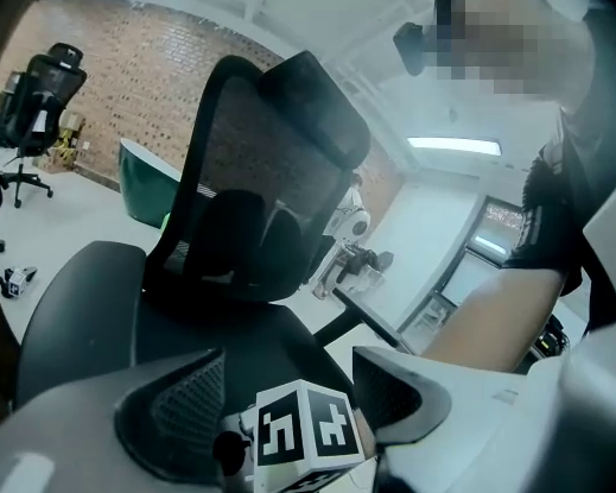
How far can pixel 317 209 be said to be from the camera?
1.869 ft

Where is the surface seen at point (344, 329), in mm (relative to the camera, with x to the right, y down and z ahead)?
(115, 249, 504)

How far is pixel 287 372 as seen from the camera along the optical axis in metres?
0.364

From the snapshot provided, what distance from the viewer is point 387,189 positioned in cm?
304.7

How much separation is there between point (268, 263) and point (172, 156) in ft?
7.244

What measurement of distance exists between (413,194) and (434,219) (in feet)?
2.178

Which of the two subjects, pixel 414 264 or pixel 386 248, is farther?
pixel 386 248

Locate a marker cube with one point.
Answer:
(303, 442)

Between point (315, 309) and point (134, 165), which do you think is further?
point (315, 309)

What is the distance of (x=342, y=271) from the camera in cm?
260.1

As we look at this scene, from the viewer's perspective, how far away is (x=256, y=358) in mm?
356

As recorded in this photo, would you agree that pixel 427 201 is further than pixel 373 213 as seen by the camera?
No

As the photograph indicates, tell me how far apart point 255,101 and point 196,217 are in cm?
28.6

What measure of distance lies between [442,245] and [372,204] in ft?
4.310

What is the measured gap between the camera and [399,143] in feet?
8.712

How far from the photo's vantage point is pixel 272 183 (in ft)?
1.421

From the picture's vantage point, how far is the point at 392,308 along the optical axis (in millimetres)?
2435

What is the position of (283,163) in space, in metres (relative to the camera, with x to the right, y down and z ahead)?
(-0.060, -0.211, 0.435)
